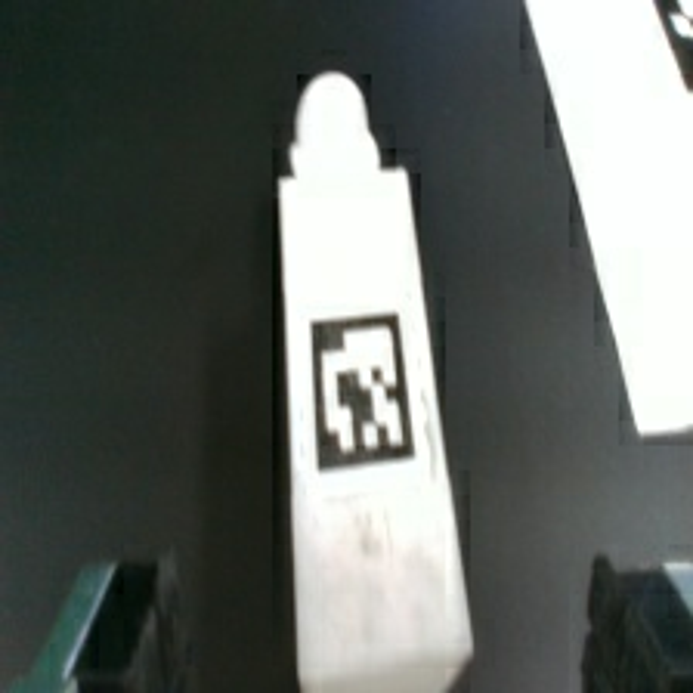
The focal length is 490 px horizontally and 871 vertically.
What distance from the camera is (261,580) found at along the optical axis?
0.118 metres

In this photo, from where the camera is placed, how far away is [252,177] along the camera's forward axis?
0.156 meters

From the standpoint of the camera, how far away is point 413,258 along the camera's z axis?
0.112 metres

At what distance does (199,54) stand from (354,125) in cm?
7.0

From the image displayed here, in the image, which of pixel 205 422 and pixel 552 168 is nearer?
pixel 205 422

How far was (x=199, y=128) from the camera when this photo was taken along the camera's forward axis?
16.1cm

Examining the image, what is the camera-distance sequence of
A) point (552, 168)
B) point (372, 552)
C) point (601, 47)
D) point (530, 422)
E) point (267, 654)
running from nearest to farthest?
point (372, 552) < point (267, 654) < point (530, 422) < point (552, 168) < point (601, 47)

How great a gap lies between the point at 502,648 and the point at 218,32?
5.72 inches

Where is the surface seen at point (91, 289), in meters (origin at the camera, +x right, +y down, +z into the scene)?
(-0.074, -0.008, 0.140)

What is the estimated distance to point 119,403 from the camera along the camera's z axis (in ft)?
0.426

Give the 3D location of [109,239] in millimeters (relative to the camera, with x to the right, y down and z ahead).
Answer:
(-72, -17, 145)

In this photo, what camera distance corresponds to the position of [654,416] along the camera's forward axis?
13.9cm

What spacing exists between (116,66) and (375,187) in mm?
105

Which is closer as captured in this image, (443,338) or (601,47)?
(443,338)

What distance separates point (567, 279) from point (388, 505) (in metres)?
0.087

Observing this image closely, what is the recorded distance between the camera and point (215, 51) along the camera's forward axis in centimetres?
17.2

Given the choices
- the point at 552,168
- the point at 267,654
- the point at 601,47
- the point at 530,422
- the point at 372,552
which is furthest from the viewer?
the point at 601,47

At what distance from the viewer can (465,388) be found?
137 mm

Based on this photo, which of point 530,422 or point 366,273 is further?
point 530,422

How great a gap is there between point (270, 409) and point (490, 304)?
6.7cm

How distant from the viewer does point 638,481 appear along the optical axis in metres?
0.133

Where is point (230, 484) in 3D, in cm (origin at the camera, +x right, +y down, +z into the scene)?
(-3.1, 2.1, 12.5)

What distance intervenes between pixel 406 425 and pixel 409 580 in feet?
0.057
